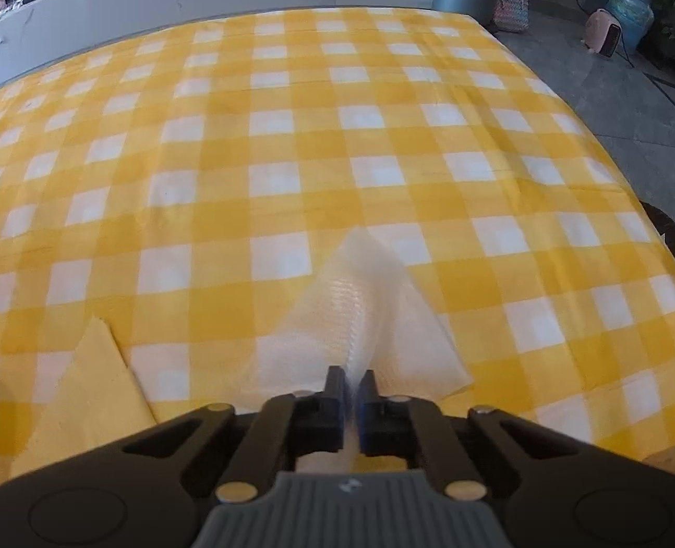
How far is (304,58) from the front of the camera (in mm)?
276

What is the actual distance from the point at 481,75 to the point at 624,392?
0.261 metres

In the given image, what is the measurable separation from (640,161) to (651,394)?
114.7 cm

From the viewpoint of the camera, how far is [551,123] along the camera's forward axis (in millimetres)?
255

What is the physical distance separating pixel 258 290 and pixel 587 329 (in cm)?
16.2

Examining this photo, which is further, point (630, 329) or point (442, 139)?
point (442, 139)

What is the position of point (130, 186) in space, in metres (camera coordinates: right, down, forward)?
(-0.120, -0.052, 0.202)

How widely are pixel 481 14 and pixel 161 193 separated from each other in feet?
4.685

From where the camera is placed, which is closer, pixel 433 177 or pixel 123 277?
pixel 123 277

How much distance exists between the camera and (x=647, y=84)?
1265 mm

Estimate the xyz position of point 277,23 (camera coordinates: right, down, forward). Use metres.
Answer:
(-0.059, -0.239, 0.315)

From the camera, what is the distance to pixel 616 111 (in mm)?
1040

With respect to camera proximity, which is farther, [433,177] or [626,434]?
[433,177]

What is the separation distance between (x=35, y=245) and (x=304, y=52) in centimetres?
24.3

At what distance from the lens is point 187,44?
0.958ft

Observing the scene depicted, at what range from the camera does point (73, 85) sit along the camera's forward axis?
0.265 meters

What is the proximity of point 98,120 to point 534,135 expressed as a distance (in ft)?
1.041

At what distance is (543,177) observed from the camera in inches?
8.70

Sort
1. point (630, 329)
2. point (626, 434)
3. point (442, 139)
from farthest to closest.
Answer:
point (442, 139)
point (630, 329)
point (626, 434)

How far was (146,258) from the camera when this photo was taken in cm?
17.7

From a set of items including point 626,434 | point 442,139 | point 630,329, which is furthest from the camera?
point 442,139

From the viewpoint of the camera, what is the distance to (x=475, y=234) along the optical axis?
7.61 inches

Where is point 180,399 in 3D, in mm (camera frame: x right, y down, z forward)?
(-64, 50, 144)
